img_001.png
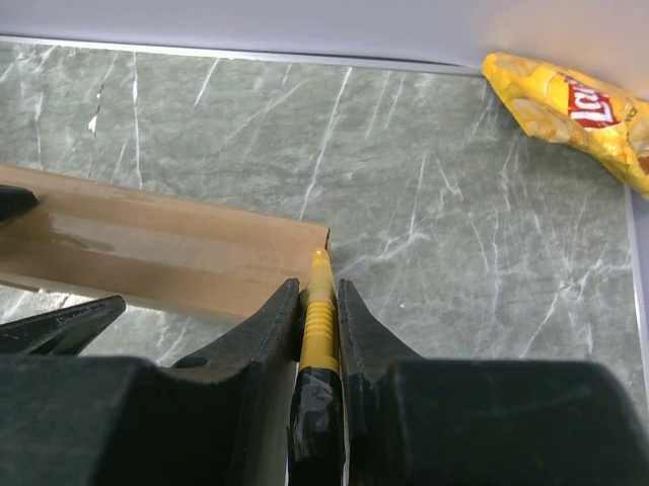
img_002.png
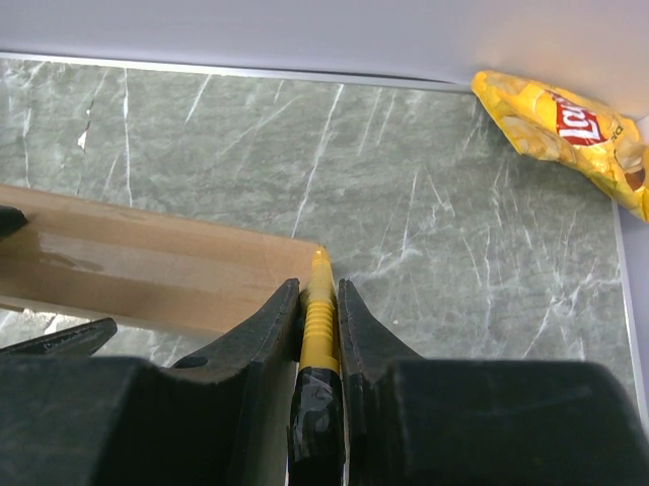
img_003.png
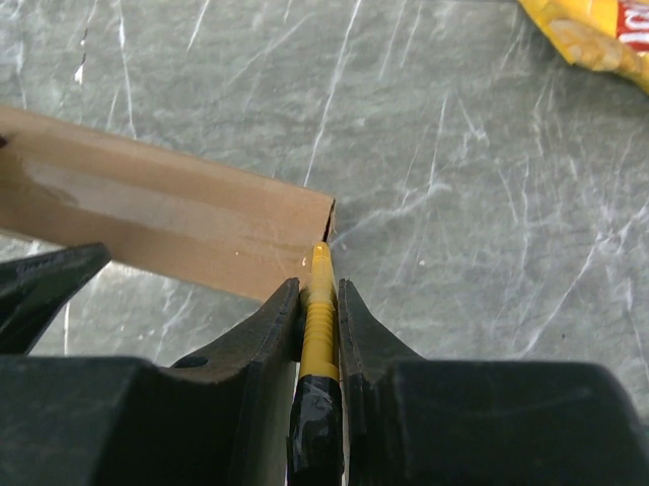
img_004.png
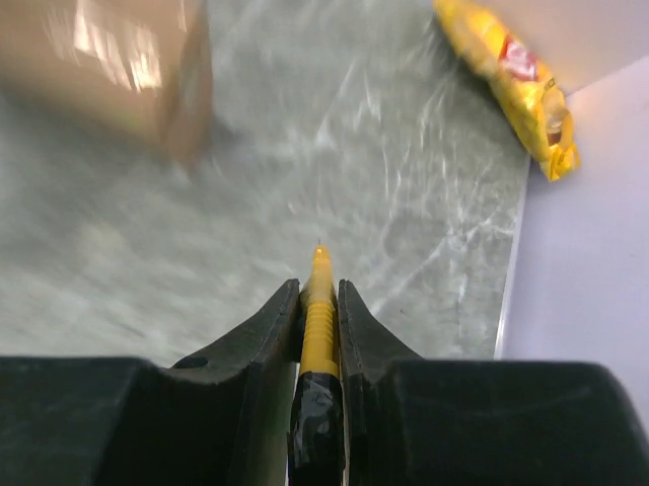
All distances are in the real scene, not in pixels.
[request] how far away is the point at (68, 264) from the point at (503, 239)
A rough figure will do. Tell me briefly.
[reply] About 435 millimetres.
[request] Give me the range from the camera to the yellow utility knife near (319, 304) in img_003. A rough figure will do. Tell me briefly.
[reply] 126 millimetres or so.
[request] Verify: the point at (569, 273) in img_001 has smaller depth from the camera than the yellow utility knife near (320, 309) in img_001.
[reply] no
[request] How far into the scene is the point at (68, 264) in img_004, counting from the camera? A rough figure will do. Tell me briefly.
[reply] Somewhere near 311 millimetres.
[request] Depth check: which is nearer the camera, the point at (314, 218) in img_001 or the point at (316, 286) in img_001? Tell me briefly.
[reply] Looks like the point at (316, 286) in img_001.
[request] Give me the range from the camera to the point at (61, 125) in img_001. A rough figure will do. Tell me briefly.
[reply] Approximately 419 millimetres.
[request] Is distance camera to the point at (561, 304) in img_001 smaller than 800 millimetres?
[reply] yes
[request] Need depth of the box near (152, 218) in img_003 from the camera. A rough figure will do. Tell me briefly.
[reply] Depth: 196 millimetres.
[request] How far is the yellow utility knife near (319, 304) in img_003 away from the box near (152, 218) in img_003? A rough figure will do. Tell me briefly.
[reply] 113 millimetres
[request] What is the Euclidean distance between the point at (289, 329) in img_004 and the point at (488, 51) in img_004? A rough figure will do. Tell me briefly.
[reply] Roughly 351 millimetres in a straight line.
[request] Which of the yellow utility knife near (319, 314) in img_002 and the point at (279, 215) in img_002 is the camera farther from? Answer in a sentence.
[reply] The point at (279, 215) in img_002, it's more distant.
